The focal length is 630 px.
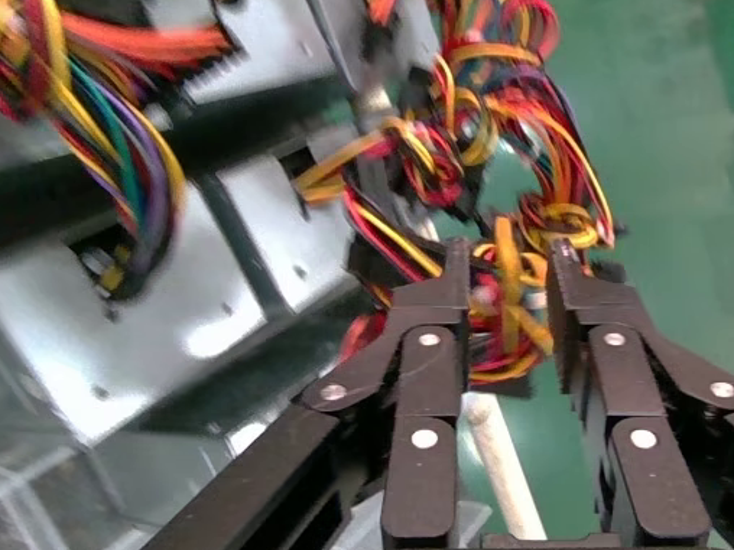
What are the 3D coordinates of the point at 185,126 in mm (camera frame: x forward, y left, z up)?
(267, 72, 61)

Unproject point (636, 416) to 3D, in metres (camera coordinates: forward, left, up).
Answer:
(0.089, -0.040, -0.021)

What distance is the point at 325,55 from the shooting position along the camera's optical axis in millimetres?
297

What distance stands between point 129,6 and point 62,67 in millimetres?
37

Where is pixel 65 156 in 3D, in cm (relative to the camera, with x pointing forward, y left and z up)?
(21.8, 9.5, 3.8)

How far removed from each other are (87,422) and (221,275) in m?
0.069

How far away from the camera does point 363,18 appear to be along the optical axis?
0.311 metres

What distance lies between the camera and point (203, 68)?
21.4cm

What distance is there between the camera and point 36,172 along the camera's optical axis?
21.6 cm

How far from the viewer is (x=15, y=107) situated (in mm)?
184

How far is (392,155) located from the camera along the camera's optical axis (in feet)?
0.888

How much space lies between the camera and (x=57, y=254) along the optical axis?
0.715 feet

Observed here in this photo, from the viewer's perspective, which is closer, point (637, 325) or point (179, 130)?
point (637, 325)

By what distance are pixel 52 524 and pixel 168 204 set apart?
0.698 feet

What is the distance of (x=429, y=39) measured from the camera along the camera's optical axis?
319 millimetres

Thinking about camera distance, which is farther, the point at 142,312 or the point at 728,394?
the point at 142,312

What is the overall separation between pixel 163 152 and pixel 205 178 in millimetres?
62

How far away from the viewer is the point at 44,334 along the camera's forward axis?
212mm

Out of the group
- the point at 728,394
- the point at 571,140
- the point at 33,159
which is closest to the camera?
the point at 728,394

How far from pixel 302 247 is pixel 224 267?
0.120 feet

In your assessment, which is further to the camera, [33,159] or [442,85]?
[442,85]

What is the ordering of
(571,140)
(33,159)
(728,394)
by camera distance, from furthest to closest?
(571,140)
(33,159)
(728,394)

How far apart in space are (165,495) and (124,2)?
0.251 meters
